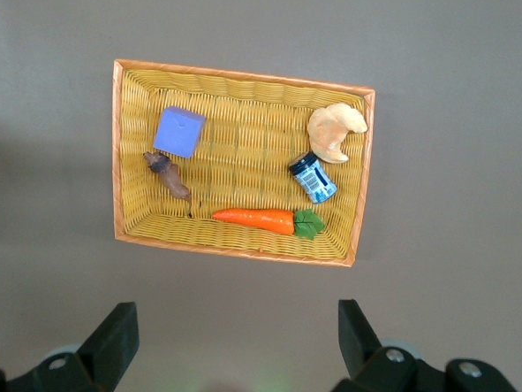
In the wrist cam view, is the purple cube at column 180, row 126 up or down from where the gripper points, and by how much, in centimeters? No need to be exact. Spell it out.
Up ten centimetres.
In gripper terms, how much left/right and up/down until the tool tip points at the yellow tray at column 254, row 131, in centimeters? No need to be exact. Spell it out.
Right zero centimetres / up nine centimetres.
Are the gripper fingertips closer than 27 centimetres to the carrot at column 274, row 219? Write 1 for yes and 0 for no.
0
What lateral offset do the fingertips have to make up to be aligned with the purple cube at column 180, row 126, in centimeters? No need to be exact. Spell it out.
Left eleven centimetres.
